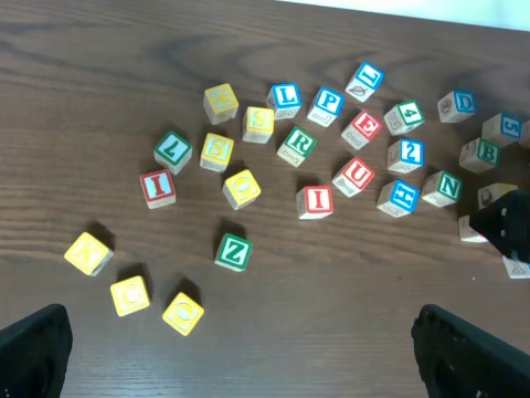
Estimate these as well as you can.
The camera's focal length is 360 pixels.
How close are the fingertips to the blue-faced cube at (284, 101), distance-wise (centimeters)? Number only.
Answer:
35.3
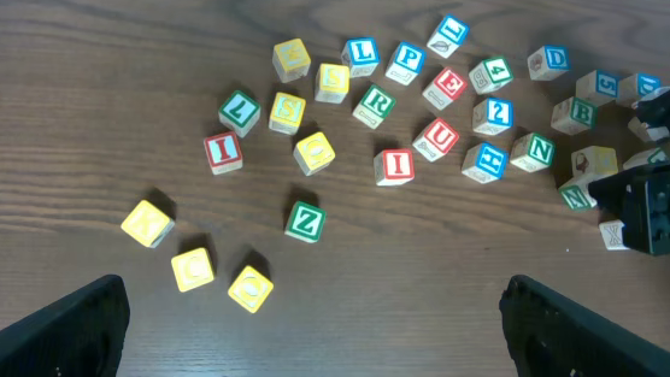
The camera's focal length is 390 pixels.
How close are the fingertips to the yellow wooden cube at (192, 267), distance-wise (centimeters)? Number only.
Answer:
26.7
